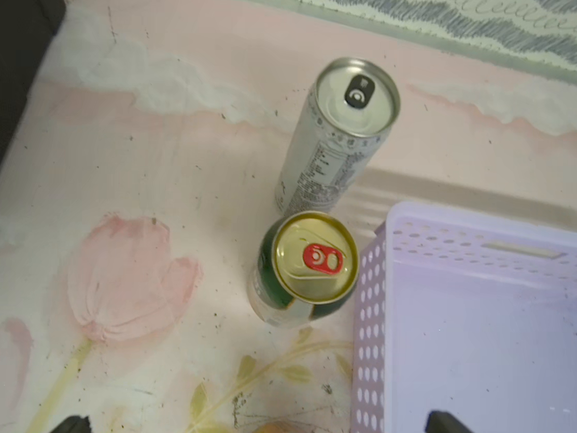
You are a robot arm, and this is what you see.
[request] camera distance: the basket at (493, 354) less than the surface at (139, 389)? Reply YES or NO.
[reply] NO
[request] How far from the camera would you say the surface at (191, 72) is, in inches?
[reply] approx. 15.0 in
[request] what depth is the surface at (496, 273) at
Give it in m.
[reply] approx. 0.355 m
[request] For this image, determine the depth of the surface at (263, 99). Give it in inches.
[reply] approx. 15.2 in
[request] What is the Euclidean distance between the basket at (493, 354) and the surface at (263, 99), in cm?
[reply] approx. 32.6 cm
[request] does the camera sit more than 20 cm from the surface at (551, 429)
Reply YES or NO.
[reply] YES
